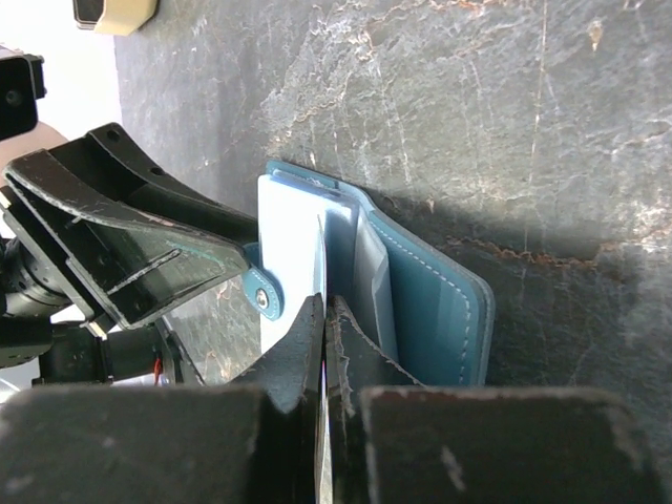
Measured point to point, the spot at pixel (x=371, y=38) and the thin pale card at (x=321, y=257) are 7.5 centimeters apart.
Between the spot at pixel (x=371, y=38) and the spot at pixel (x=544, y=143), the more distant from the lens is the spot at pixel (x=371, y=38).
Between the spot at pixel (x=546, y=378) and the thin pale card at (x=321, y=257), the object deeper in the scene is the thin pale card at (x=321, y=257).
